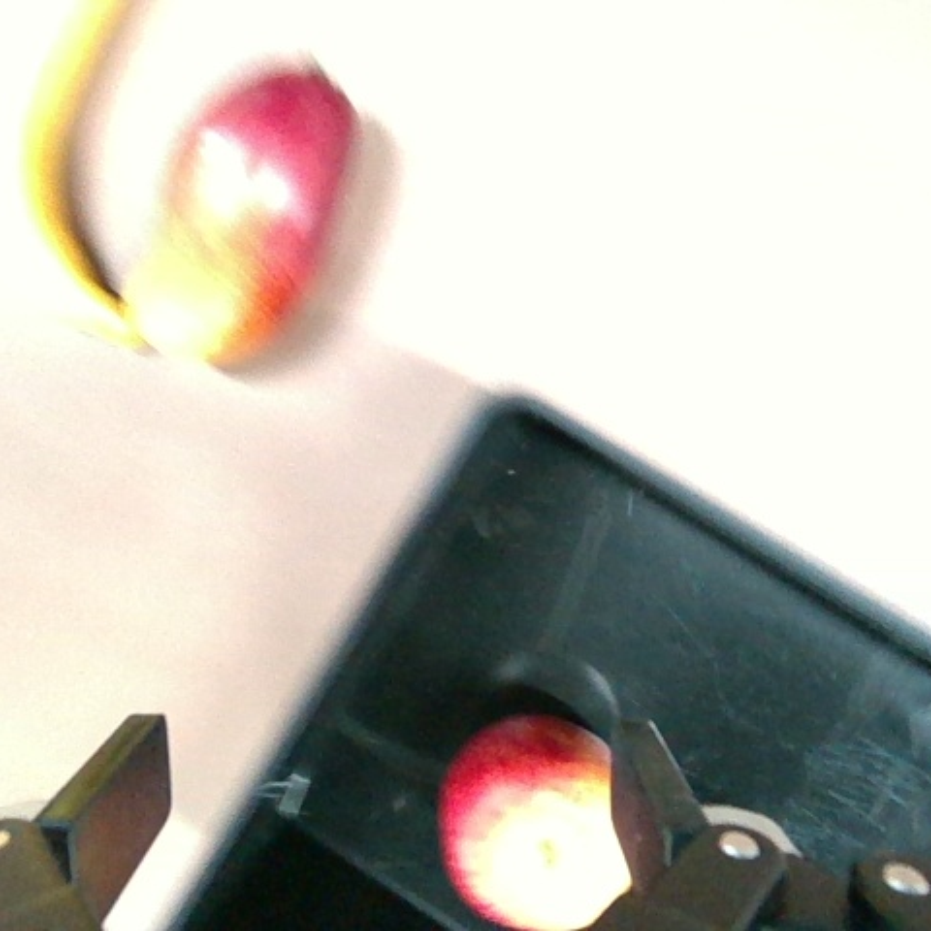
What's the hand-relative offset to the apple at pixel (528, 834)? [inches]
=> The move that takes the tool tip to the apple at pixel (528, 834), in its own frame, is 1.6 in to the right, 2.8 in down and 3.4 in forward.
